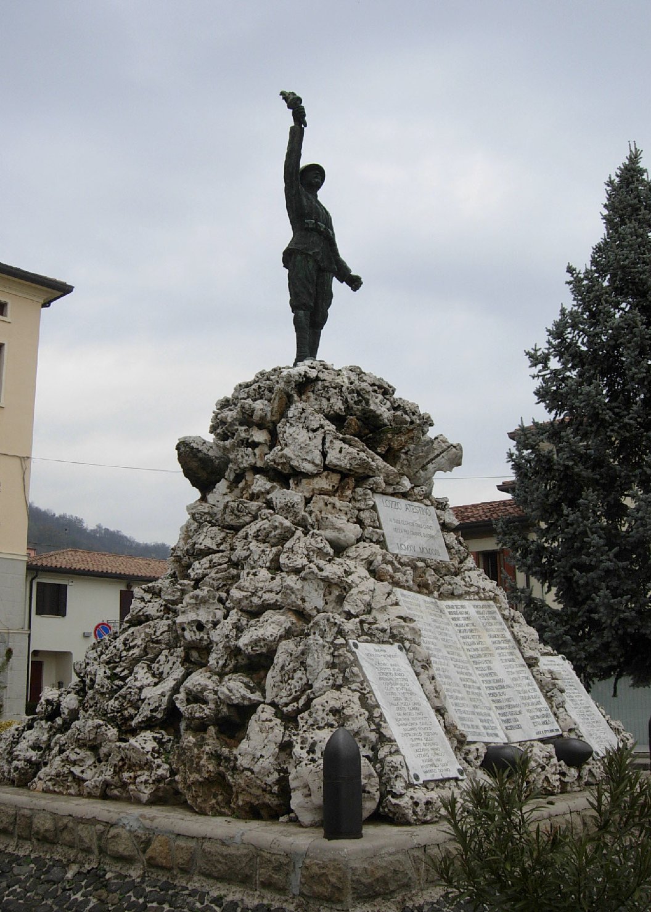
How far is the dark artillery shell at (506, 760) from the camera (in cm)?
549.6
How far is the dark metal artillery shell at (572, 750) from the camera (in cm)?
629.3
